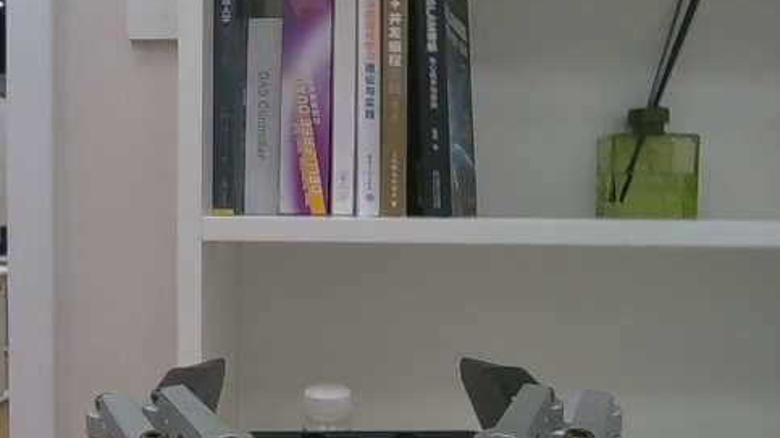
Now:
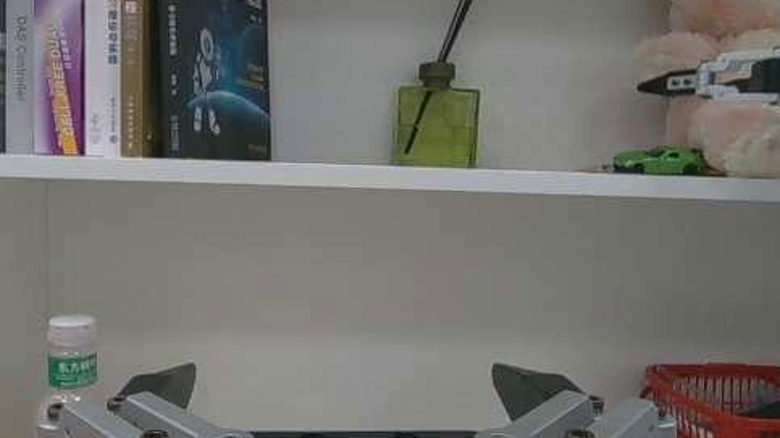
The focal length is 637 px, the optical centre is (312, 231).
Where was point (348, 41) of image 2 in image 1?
[551, 88]
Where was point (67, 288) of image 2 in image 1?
[258, 350]
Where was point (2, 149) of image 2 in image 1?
[243, 210]
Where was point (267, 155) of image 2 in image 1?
[474, 209]
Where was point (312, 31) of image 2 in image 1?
[514, 78]
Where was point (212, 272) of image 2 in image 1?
[410, 331]
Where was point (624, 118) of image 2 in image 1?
out of view
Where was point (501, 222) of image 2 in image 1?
[715, 273]
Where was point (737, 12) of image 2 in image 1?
out of view
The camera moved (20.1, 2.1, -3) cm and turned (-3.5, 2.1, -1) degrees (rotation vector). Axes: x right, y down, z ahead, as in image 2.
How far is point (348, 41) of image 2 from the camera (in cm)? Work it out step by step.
Match in image 1: (551, 88)
Lens distortion: small
Without the rotation = (551, 88) rotated by (3.5, -2.1, 1) degrees = (531, 53)
Shift in x = 531 - 348 = 183 px
Pixels from centre = 531 - 312 = 219 px
Depth = (focal length × move right - pixels from centre × move ahead) / shift = (637 × 20.1 - 219 × (-3)) / 183 = (12803.7 - (-657)) / 183 = 13460.7 / 183 = 73.6 cm
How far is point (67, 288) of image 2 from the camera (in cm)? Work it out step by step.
Match in image 1: (258, 350)
Lens distortion: small
Without the rotation = (258, 350) rotated by (3.5, -2.1, 1) degrees = (233, 309)
Shift in x = 233 - 67 = 166 px
Pixels from centre = 233 - 312 = -79 px
Depth = (focal length × move right - pixels from centre × move ahead) / shift = (637 × 20.1 - (-79) × (-3)) / 166 = (12803.7 - 237) / 166 = 12566.7 / 166 = 75.7 cm
